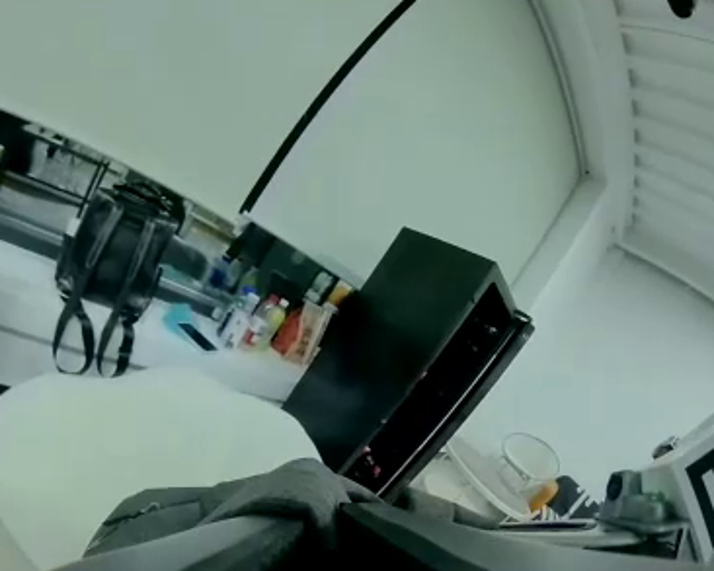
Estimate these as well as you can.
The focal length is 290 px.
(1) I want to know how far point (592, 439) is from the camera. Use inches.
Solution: about 76.7 inches
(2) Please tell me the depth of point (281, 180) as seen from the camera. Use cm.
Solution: about 92.3 centimeters
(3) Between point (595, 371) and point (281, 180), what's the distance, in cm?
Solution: about 283.5 centimeters
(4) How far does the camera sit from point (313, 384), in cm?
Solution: about 89.7 centimeters
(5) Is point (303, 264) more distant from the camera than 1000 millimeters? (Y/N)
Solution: Y
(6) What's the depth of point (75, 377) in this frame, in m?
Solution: about 0.334 meters
